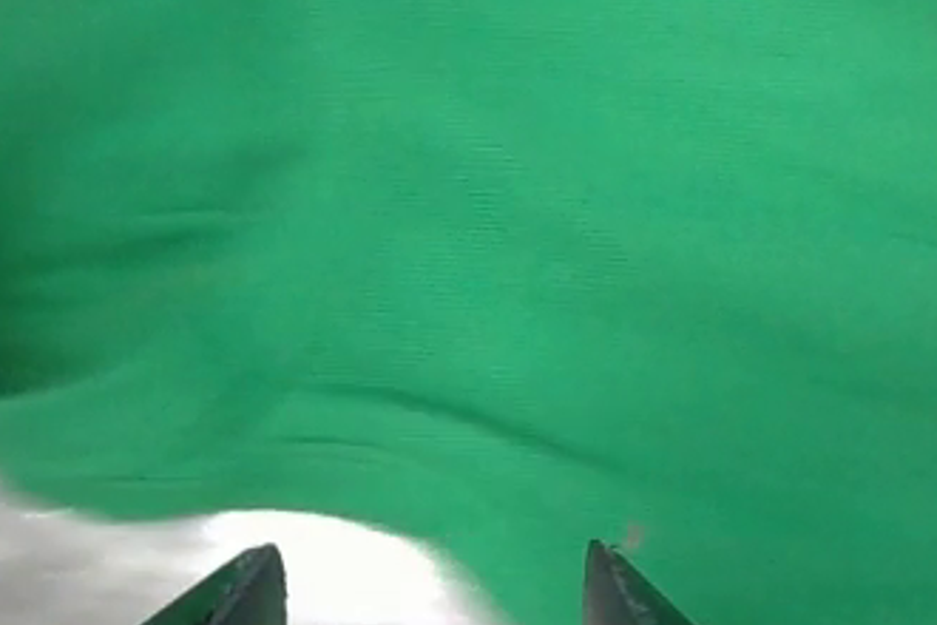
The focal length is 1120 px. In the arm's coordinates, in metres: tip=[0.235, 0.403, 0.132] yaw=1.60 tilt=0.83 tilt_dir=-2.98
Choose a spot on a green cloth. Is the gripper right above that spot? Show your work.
Green cloth: at (790, 177)
Where the gripper would land: (518, 492)
Error right in the picture ≈ 0.060 m
Error up in the picture ≈ 0.070 m
Picture right, in the arm's axes = (cos(yaw), sin(yaw)) = (cos(1.60), sin(1.60)) = (-0.029, 1.000)
Picture up, in the arm's axes = (-sin(yaw), cos(yaw)) = (-1.000, -0.029)
Move = error right × picture right + error up × picture up = 0.060 × (-0.029, 1.000) + 0.070 × (-1.000, -0.029) = (-0.072, 0.058) m
New position = tip + move = (0.235, 0.403) + (-0.072, 0.058) = (0.163, 0.461) m
Distance to move = √((-0.072)² + 0.058²) = 0.092 m
Lined up (within 0.02 m)? 0.092 ≥ 0.02, so no
